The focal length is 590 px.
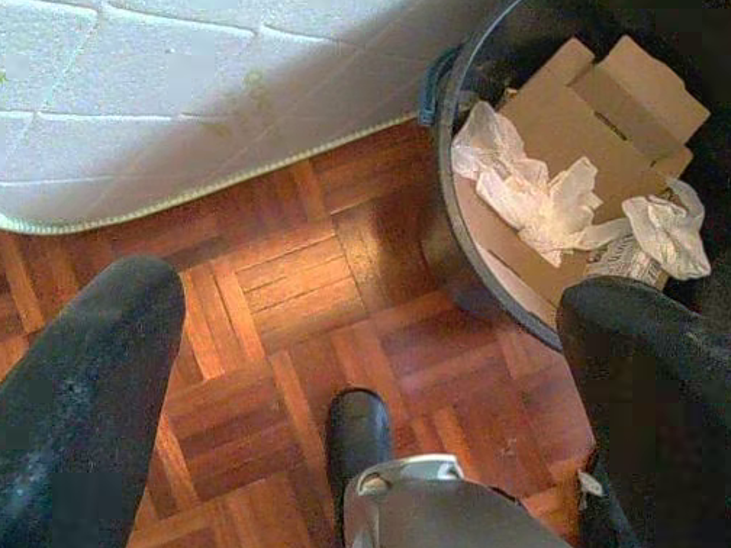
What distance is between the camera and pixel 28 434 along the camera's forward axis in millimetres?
56

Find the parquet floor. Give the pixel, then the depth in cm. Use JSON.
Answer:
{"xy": [274, 351], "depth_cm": 63.4}

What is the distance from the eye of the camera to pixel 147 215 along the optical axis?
0.63 meters

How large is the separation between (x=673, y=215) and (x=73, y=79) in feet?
1.57

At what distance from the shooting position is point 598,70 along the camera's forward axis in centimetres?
48.8

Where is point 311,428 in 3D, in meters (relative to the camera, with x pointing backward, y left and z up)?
(-0.628, 0.060, -0.166)

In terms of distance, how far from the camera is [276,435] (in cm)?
62.4

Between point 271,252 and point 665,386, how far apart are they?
591 millimetres

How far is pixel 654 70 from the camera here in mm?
483

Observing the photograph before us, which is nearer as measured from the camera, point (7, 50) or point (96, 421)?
point (96, 421)

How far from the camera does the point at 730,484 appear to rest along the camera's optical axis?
6.4 cm

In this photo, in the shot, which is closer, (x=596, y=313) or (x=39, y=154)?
(x=596, y=313)

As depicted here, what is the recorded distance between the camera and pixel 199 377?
2.049 feet

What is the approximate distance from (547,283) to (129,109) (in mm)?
369

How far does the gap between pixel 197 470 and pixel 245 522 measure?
0.244 feet

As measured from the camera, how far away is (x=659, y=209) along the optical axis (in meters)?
0.51

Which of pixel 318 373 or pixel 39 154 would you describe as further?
pixel 318 373

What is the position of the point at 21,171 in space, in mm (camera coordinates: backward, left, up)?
(-423, 261, 77)
